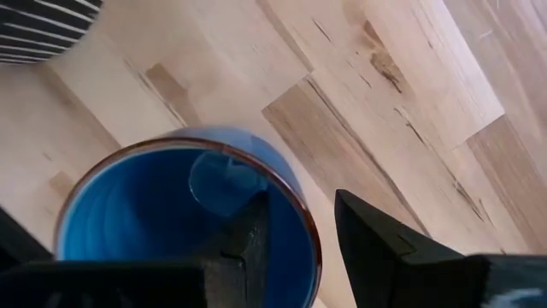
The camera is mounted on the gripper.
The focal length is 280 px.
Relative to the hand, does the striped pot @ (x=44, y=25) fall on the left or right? Hmm, left.
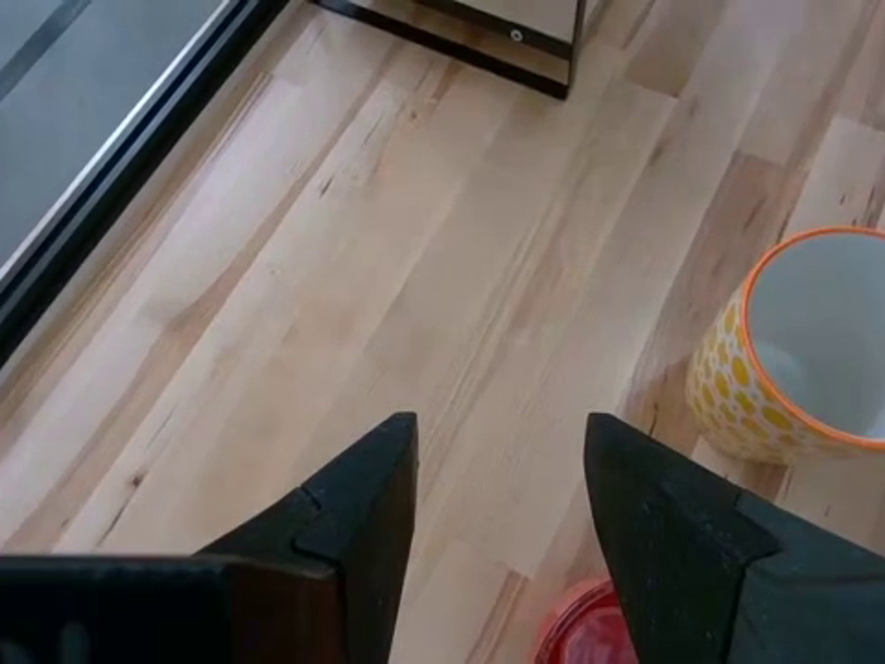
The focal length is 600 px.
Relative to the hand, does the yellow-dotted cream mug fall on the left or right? Hmm, right.
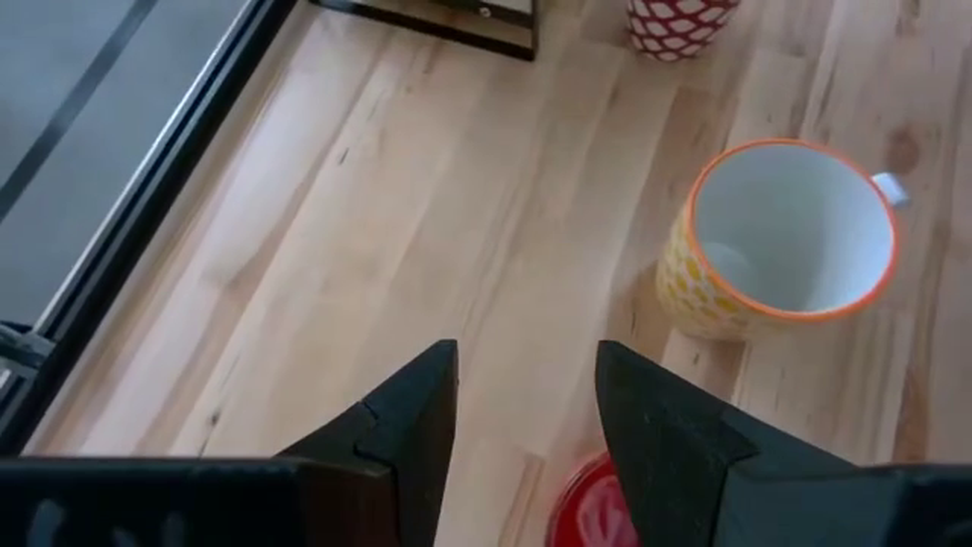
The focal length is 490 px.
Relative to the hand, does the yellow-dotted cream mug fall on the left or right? Hmm, right.
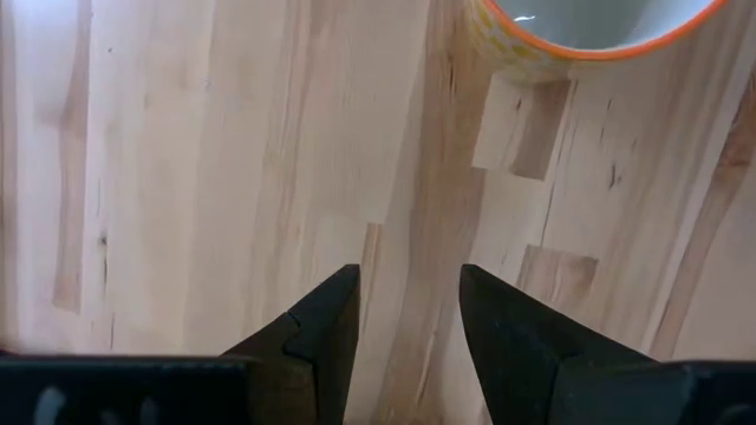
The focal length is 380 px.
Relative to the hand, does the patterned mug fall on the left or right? Hmm, right.
